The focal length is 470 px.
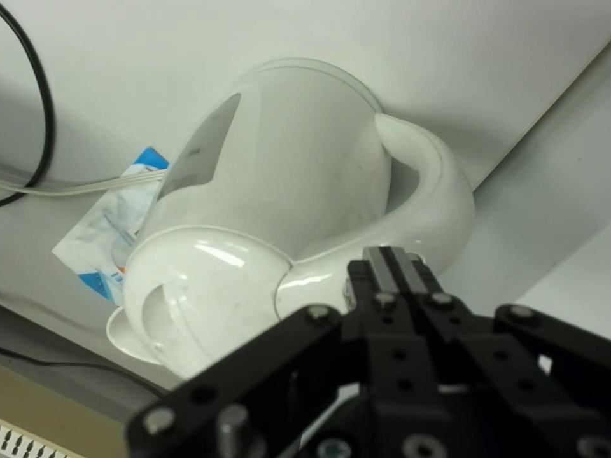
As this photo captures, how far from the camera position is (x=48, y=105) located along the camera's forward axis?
1.476 ft

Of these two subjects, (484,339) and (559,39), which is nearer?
(484,339)

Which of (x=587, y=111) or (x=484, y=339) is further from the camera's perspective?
(x=587, y=111)

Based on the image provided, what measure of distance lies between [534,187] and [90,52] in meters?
0.388

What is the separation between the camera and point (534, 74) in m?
0.360

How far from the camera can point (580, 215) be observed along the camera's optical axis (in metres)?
0.278

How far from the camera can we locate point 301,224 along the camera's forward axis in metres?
0.224

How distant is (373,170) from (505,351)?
8.25 inches

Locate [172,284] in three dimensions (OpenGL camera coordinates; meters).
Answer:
(-0.062, -0.026, -0.216)

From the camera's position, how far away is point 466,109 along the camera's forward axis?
38.2cm

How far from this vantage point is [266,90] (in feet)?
1.046

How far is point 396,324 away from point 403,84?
0.303 meters

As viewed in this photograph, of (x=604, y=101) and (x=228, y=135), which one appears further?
(x=604, y=101)

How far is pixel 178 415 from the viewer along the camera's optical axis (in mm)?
88

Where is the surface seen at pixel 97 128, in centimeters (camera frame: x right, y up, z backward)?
(-20.4, 9.8, -45.5)

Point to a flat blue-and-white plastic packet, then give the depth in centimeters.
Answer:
(105, 245), 51.8 centimeters

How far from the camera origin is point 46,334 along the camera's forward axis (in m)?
0.582

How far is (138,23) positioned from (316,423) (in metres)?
0.385

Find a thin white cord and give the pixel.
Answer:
(83,188)
